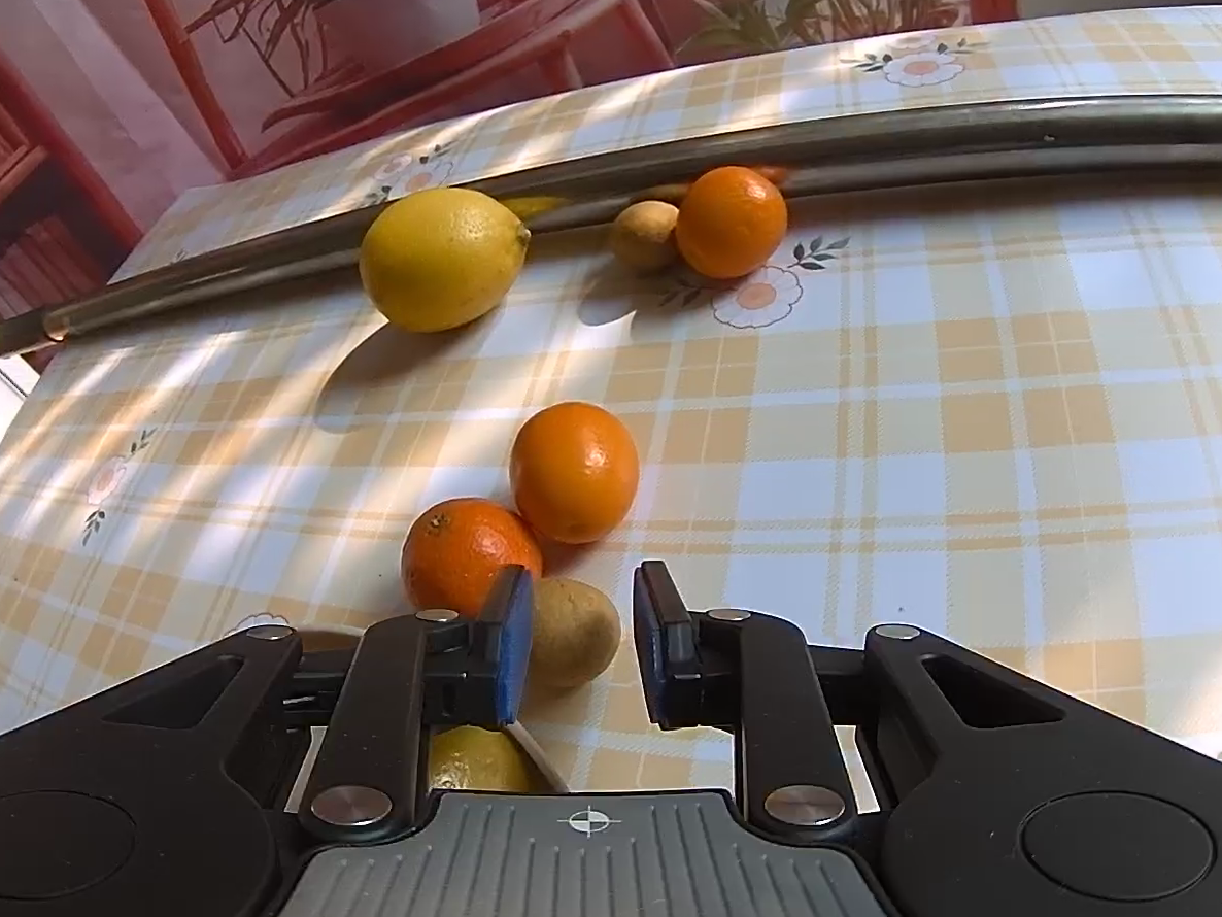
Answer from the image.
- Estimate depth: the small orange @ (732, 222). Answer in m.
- Around 0.239 metres.
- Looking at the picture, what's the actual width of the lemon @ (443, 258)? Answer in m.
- About 0.057 metres.
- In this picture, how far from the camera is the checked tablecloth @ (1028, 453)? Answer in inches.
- I'd estimate 6.8 inches.
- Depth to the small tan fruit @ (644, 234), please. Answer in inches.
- I'd say 10.2 inches.
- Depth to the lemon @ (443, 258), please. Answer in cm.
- I'd say 26.2 centimetres.
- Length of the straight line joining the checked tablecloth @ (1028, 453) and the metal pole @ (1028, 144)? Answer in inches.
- Around 4.5 inches.
